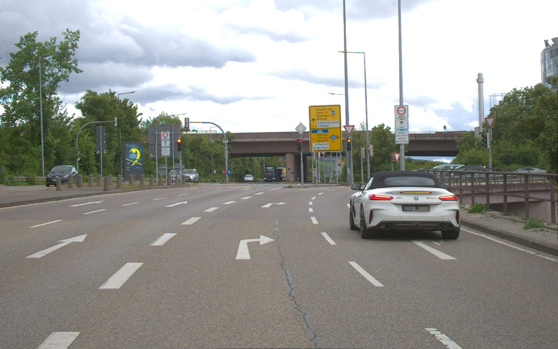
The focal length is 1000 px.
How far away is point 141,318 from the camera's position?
377 inches

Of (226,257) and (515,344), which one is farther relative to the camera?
(226,257)

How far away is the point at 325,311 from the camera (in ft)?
33.4

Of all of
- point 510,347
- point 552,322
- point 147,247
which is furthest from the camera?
point 147,247

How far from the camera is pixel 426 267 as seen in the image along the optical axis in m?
14.3

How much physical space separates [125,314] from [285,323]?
164cm

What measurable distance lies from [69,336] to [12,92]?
65.2m

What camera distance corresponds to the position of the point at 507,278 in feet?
42.5

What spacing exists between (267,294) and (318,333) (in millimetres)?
2504

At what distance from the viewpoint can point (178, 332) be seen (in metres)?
8.80

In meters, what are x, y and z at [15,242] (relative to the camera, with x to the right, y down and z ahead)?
(-4.73, 1.29, 18.01)

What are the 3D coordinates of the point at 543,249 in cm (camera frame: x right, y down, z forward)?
(454, 134, 1700)

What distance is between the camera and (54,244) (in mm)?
17820

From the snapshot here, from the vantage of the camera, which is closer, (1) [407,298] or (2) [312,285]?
(1) [407,298]

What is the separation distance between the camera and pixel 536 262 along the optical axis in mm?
15194

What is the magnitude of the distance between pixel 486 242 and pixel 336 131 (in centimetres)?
5117

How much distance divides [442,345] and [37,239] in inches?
478

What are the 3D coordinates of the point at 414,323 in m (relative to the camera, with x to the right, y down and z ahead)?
(1.29, 1.42, 9.33)

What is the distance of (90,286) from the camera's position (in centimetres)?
1202

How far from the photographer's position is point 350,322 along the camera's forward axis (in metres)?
9.42

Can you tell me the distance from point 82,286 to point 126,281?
60 centimetres

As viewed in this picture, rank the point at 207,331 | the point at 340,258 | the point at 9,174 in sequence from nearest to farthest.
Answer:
the point at 207,331 → the point at 340,258 → the point at 9,174
